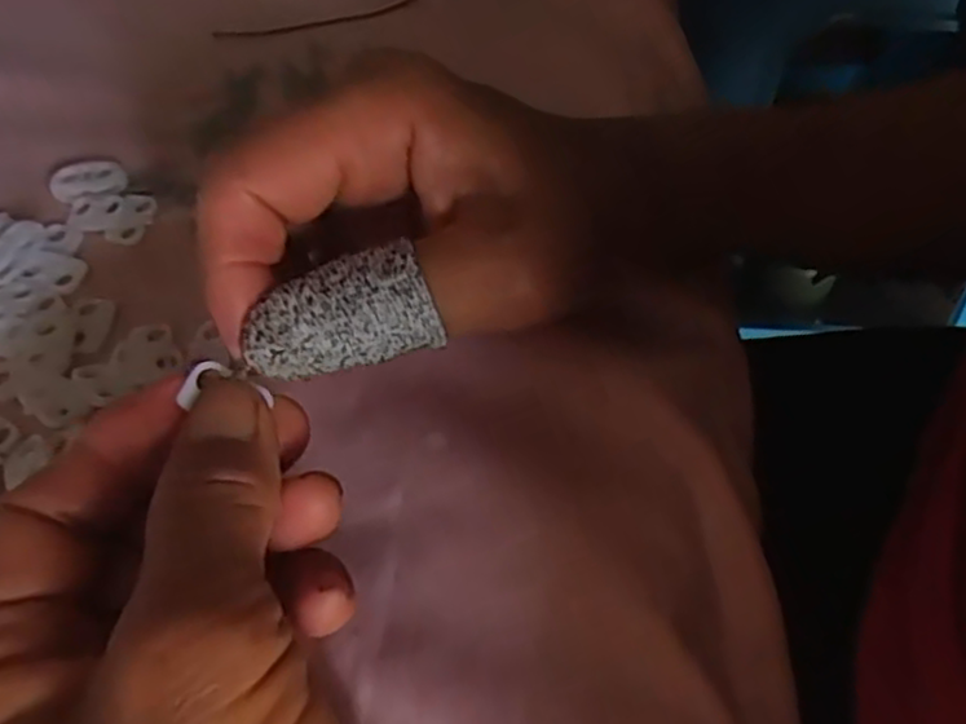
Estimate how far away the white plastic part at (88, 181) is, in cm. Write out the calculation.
Edges: (49, 189), (127, 172)
Physical size: about 2.6 cm
Apparent size = sqrt((127 - 49)^2 + (189 - 172)^2) = 80 px
Focal length: about 860 px
Distance from the camera = focal length * physical size / apparent size = 860 * 2.6 / 80 = 27.9 cm
